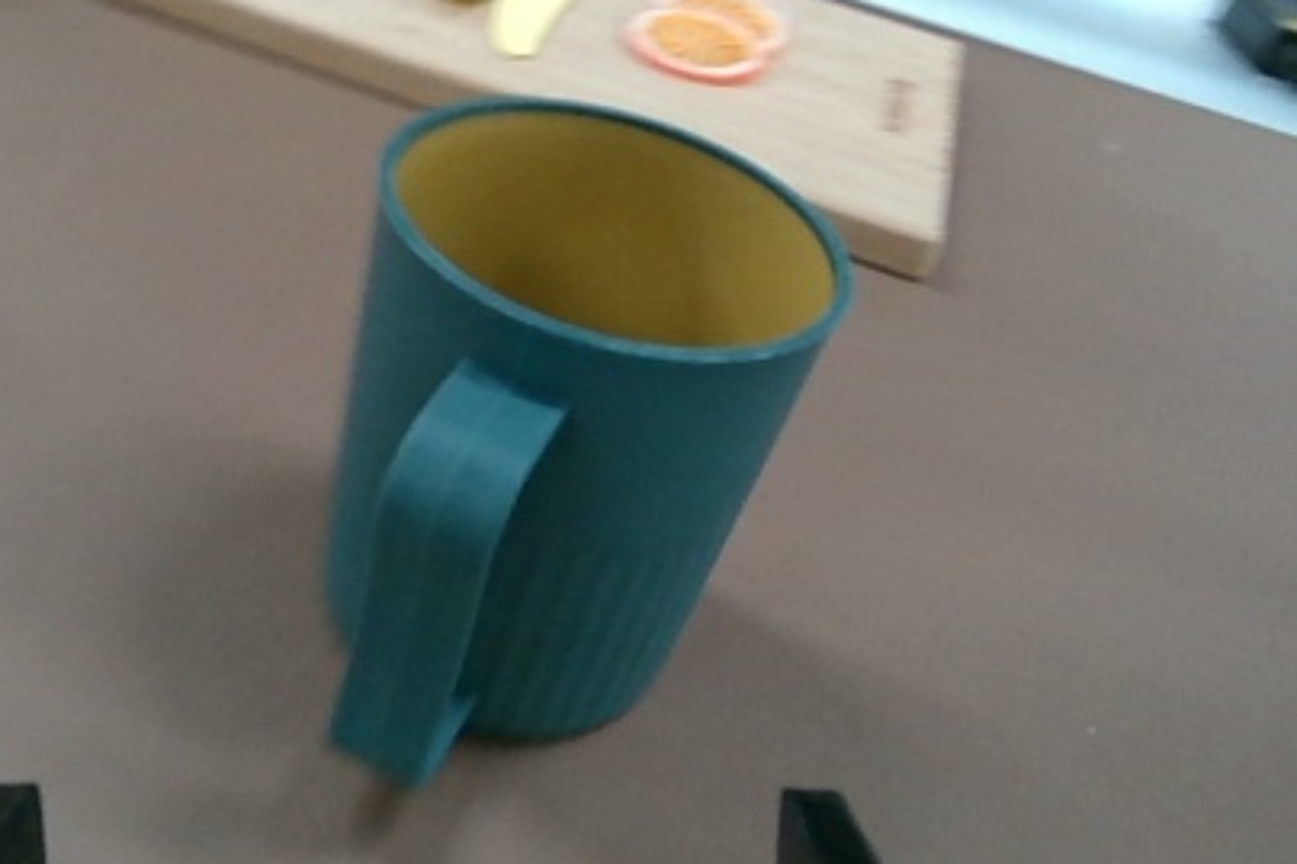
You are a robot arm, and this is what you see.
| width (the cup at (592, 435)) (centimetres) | 7 |
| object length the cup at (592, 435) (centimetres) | 12 |
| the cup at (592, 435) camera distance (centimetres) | 19 |
